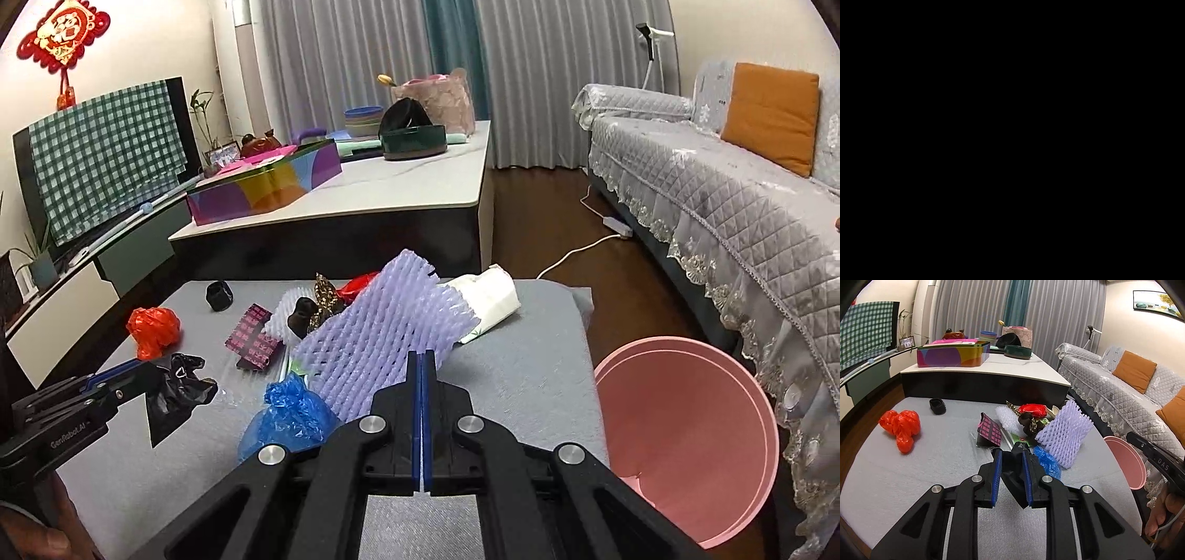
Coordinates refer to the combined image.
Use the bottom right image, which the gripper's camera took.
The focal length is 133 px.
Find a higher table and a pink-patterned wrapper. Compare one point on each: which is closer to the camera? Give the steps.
Higher table: pixel (991, 370), depth ≈ 37.1 cm
Pink-patterned wrapper: pixel (990, 431), depth ≈ 27.1 cm
Compare the depths: 27.1 < 37.1
Closer: pink-patterned wrapper
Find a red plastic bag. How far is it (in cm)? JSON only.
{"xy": [901, 426], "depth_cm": 19.4}
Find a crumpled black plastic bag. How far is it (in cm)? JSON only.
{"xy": [1014, 473], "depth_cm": 12.4}
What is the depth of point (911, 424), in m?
0.218
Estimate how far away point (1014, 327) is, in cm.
75.6
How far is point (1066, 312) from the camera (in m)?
1.537
